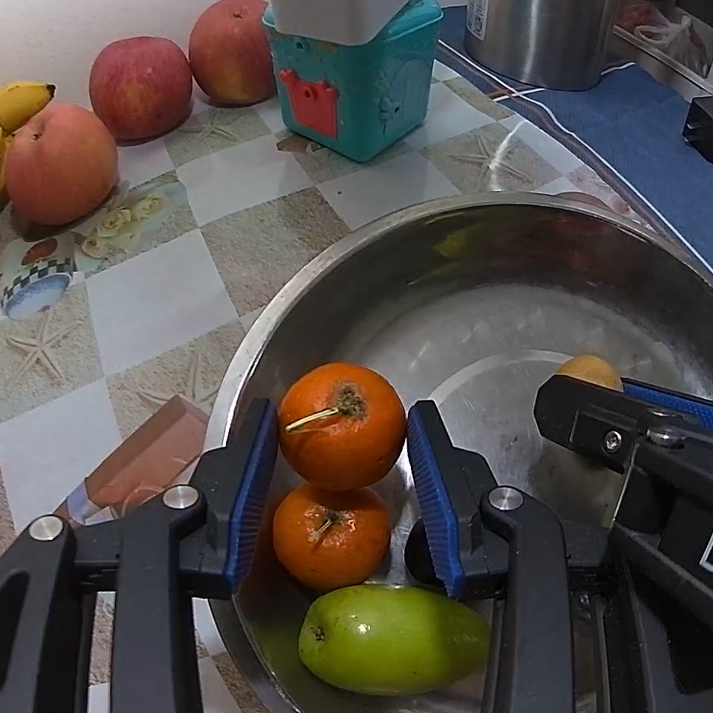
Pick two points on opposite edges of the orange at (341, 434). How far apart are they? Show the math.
Real size: about 3.6 cm
Edge pixels: (341, 362), (341, 489)
Size in pixels = 489 - 362 = 127 px
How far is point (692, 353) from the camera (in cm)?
16.3
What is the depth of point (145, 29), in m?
0.303
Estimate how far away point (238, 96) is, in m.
0.292
